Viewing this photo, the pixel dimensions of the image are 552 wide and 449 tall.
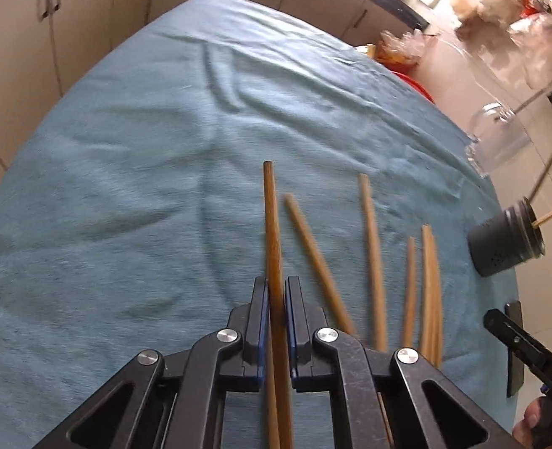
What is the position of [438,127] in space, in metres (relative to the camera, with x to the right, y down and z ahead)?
(0.310, -0.182, 0.395)

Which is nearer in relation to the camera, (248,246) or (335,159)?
(248,246)

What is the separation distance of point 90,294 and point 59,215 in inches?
2.03

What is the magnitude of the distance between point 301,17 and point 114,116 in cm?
131.4

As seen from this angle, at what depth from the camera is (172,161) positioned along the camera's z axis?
0.16m

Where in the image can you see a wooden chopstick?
(270, 211)

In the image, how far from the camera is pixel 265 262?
158 millimetres

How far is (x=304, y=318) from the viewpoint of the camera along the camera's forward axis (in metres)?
0.09

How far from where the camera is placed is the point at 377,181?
0.24 metres

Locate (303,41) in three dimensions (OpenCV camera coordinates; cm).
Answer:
(4.1, -27.4, 31.7)

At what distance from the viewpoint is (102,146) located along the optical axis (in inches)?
5.55

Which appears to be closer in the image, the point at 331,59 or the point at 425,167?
the point at 425,167

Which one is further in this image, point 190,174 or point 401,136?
point 401,136

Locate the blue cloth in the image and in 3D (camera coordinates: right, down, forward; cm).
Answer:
[112,188], at (-10.0, -2.1, 13.5)

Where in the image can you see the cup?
(503, 239)

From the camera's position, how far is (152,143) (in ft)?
0.52

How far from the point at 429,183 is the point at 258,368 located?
0.31 metres

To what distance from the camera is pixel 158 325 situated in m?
0.12

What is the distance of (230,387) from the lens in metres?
0.07

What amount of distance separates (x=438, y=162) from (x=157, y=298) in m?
0.39
